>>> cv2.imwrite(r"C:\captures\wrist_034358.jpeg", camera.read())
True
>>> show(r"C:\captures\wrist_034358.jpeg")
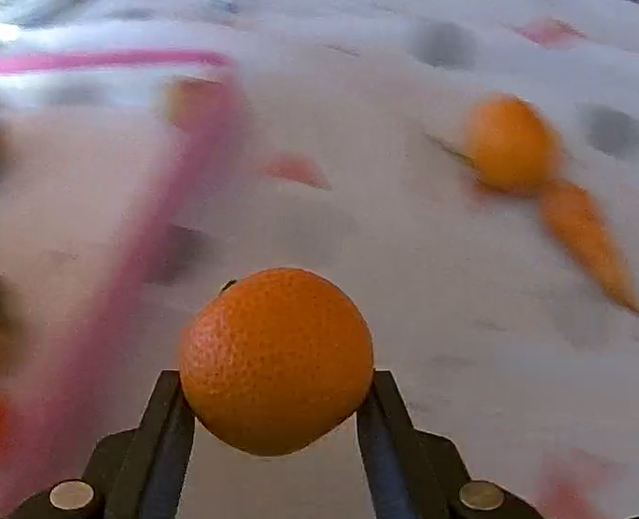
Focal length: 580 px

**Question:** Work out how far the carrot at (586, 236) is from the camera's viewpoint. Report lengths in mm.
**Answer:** around 199 millimetres

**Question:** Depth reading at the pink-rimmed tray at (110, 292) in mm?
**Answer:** around 178 millimetres

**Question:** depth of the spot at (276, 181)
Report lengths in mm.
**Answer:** around 238 millimetres

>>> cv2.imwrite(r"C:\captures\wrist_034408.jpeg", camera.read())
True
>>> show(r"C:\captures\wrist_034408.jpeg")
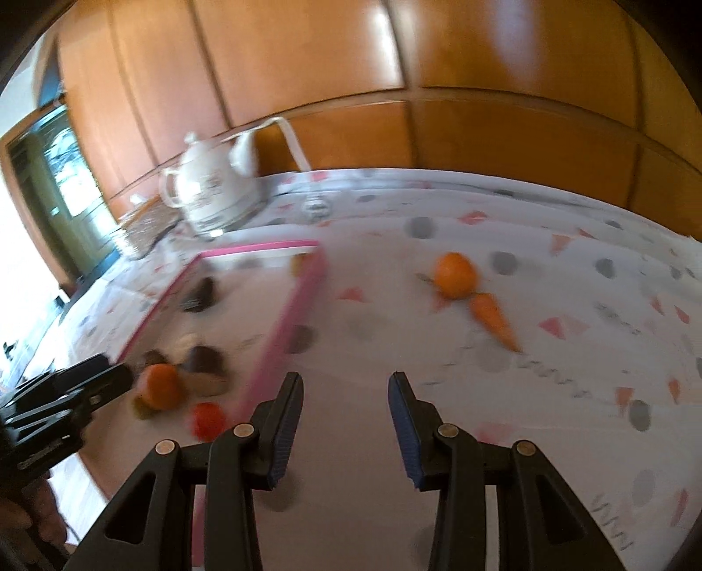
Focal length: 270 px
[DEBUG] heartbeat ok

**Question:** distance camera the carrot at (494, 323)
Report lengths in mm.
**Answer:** around 186 millimetres

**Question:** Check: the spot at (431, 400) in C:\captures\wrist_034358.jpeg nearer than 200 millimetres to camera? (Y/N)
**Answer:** Y

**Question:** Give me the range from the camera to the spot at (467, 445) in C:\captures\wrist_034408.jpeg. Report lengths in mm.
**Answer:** around 72 millimetres

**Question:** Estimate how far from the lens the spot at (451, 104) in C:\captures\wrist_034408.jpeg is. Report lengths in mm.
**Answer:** around 287 millimetres

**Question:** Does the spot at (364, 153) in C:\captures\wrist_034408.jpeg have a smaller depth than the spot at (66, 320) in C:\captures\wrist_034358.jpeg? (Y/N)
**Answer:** N

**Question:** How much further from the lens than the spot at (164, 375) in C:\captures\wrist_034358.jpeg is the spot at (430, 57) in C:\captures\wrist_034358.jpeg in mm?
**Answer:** around 175 millimetres

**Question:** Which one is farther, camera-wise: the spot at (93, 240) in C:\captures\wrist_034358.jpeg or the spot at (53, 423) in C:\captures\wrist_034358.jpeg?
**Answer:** the spot at (93, 240) in C:\captures\wrist_034358.jpeg

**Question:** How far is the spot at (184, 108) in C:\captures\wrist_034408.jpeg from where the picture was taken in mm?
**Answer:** around 428 millimetres

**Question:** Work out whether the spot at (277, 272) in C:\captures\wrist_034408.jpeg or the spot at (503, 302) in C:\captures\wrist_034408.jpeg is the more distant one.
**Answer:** the spot at (277, 272) in C:\captures\wrist_034408.jpeg

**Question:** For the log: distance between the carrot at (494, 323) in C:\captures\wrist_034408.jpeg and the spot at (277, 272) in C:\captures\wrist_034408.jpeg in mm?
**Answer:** around 218 millimetres

